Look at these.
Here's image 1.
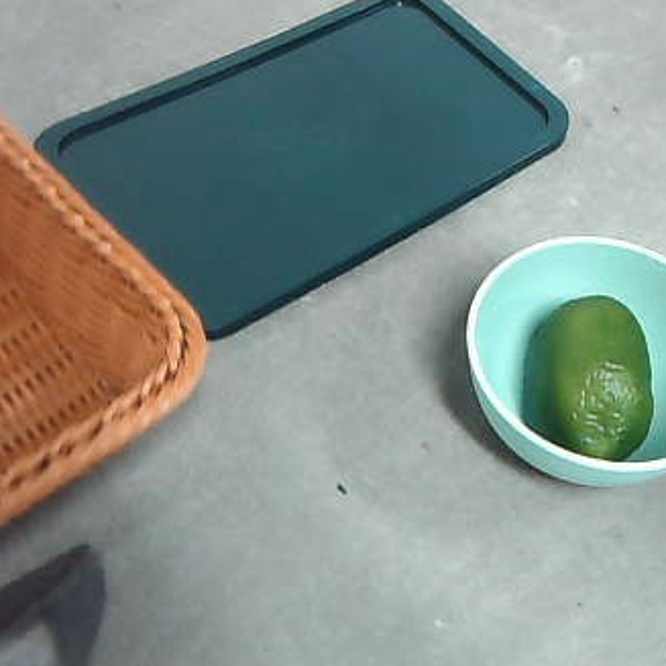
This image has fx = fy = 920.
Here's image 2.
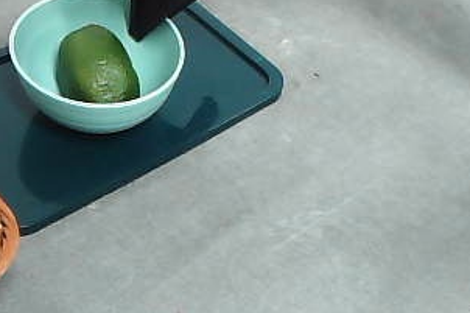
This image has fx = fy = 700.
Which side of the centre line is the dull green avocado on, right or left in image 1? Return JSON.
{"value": "right"}
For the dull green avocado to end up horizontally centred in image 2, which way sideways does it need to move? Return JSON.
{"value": "right"}
